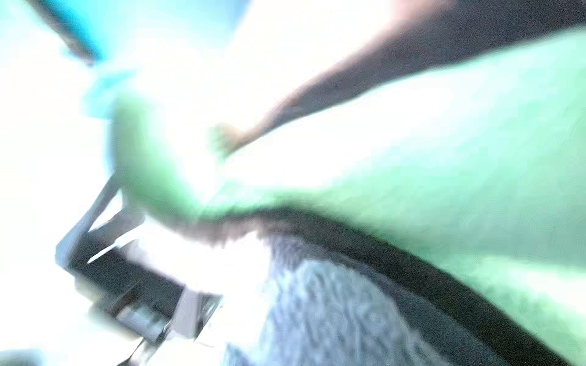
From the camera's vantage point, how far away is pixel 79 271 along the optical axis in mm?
160

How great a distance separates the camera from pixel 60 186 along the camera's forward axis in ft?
1.68

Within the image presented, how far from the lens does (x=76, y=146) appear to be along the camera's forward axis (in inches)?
20.15

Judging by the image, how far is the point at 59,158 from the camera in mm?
498
